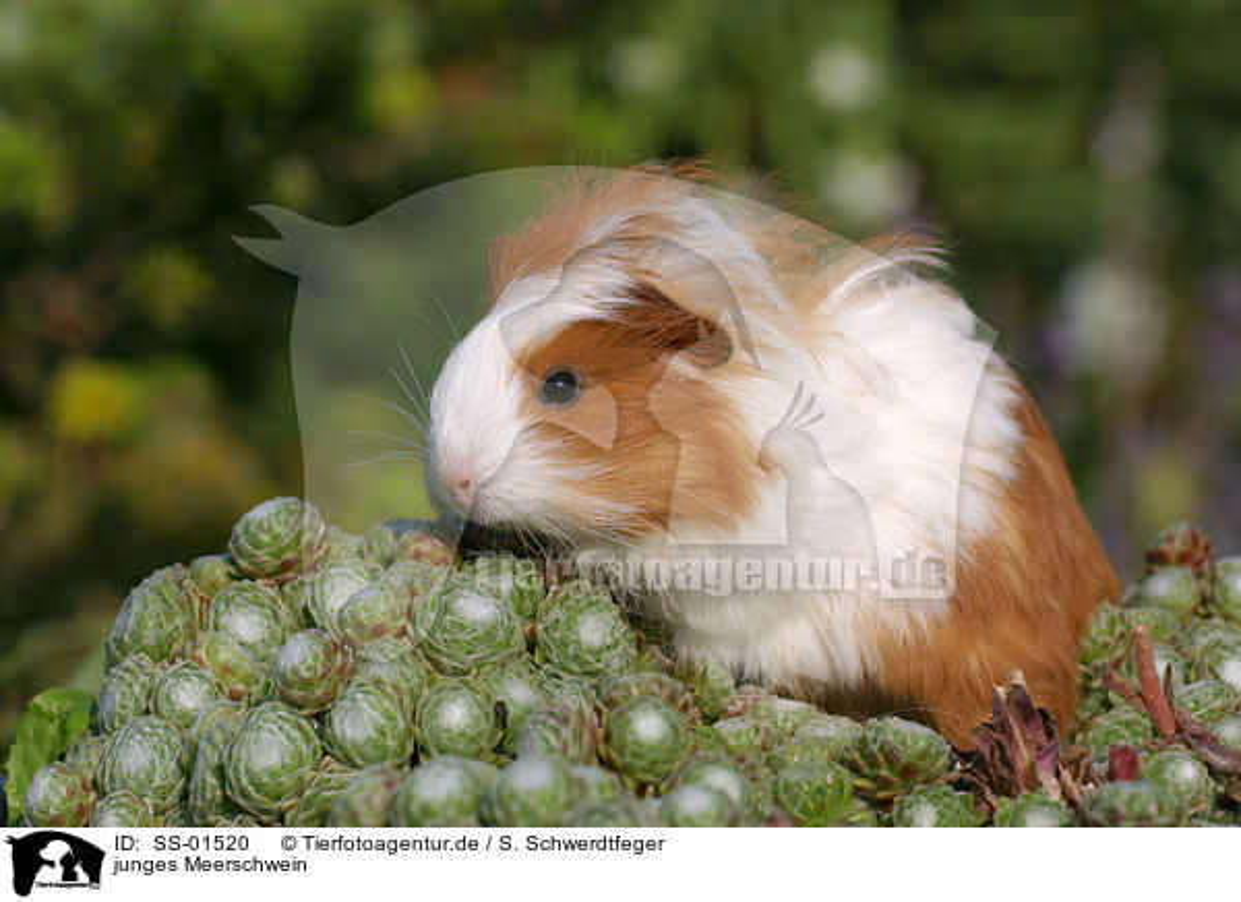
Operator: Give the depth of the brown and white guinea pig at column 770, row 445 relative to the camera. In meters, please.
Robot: 0.363 meters
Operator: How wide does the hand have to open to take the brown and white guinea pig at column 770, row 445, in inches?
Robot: 3.7 inches
